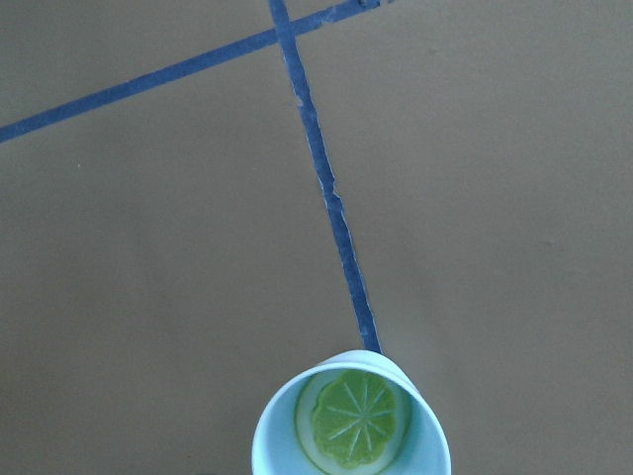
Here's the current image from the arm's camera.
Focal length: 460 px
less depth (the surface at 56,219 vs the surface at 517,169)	the surface at 517,169
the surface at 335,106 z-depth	27 centimetres
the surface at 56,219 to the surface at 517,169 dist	28 centimetres
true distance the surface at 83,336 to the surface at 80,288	3 centimetres
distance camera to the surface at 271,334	27 centimetres
